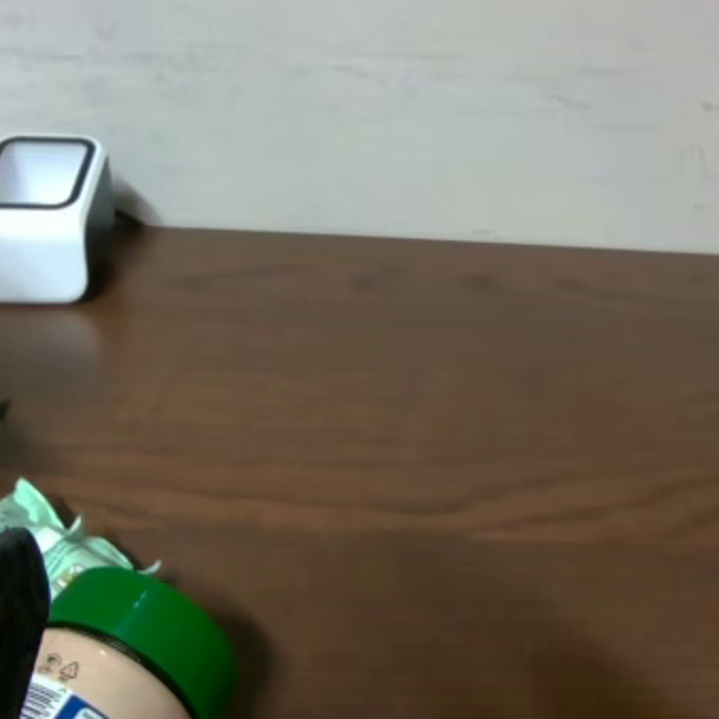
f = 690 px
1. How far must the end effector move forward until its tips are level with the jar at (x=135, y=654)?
About 0.068 metres.
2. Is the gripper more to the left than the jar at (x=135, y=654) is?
Nope.
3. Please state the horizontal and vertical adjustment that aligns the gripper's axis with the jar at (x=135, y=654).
Left 0.070 metres, down 0.093 metres.
